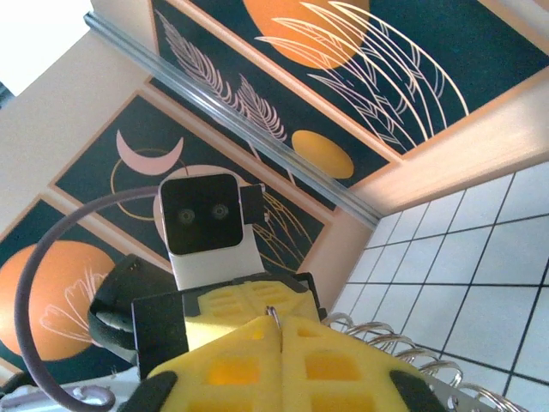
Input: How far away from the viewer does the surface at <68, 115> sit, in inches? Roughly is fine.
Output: 33
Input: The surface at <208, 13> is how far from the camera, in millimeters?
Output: 641
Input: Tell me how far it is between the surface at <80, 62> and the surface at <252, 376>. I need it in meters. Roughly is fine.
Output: 1.02
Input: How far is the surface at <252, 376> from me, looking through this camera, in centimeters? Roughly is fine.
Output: 7
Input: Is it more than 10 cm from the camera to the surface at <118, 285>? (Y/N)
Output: Y
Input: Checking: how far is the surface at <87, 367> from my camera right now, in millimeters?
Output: 740
